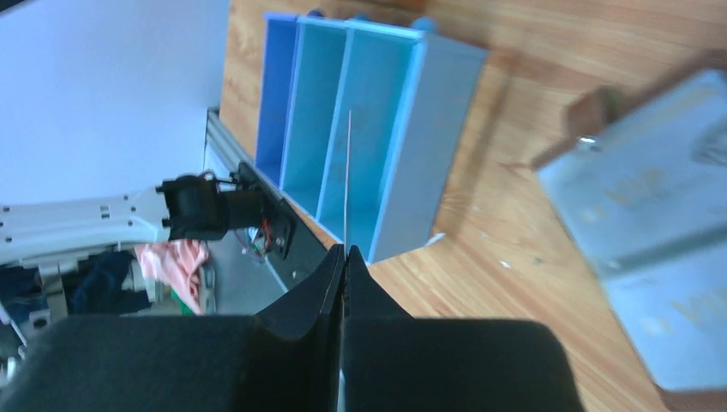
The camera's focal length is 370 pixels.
### Estimate the camera's range to the spot at pixel (333, 134). Answer in inches. Round it.
12 in from the camera.

### Range to the spot at pixel (338, 151)? Answer in inches. Round it.
Maybe 12 in.

### What's the depth to the spot at pixel (54, 42)? Answer in inches. Round it.
I'd estimate 22 in.

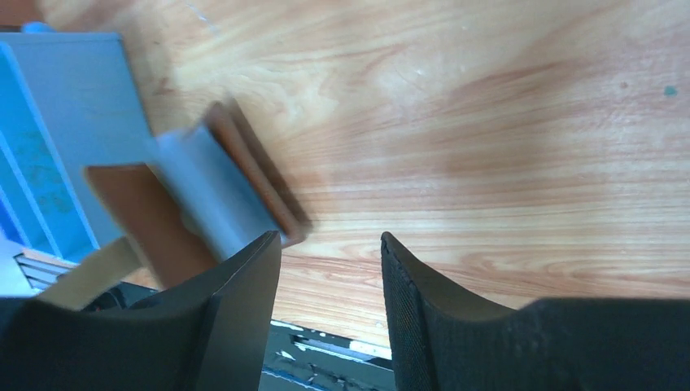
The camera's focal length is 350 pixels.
### Estimate the camera's range to the spot at pixel (150, 329). Answer in inches. Round it.
2 in from the camera.

### Range to the spot at pixel (98, 128)? Answer in inches. Round it.
Maybe 10 in.

### What's the depth to the spot at pixel (174, 208)? Answer in inches. Round it.
I'd estimate 9 in.

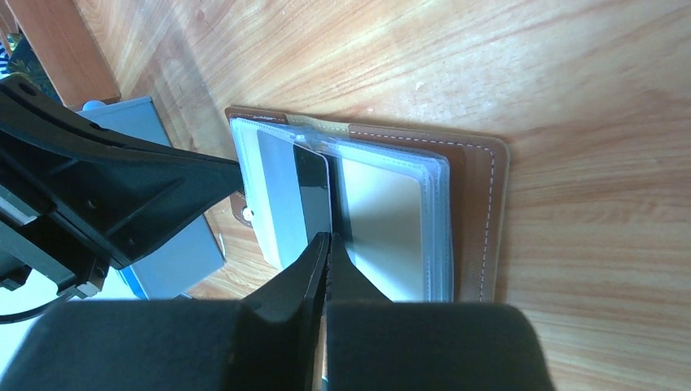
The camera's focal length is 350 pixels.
### Estimate the camera's range to the spot at pixel (283, 49). Answer in inches. Round it.
6 in from the camera.

### Range to the spot at pixel (213, 112)? Answer in inches. Round it.
Maybe 9 in.

### What's the depth to the spot at pixel (624, 313)? Answer in inches. Round it.
I'd estimate 4 in.

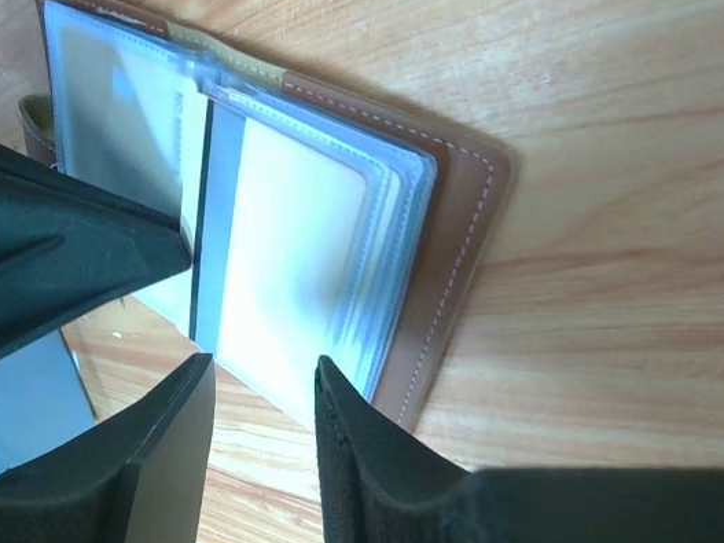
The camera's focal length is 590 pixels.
### Estimate the camera's range to the spot at pixel (440, 318). Answer in inches. Round it.
6 in from the camera.

### Range to the spot at pixel (150, 140)? Answer in inches. Round it.
Maybe 6 in.

### What's the depth to the spot at pixel (51, 147)? Answer in inches. Round it.
I'd estimate 8 in.

